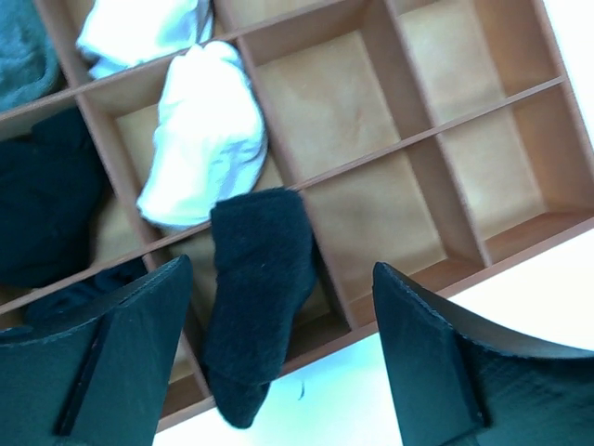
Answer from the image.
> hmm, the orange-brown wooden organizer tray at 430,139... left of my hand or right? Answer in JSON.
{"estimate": "right"}
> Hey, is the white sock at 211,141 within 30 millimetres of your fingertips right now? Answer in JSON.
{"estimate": false}
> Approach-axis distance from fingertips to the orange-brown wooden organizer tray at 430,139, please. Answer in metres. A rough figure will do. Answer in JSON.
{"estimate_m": 0.09}
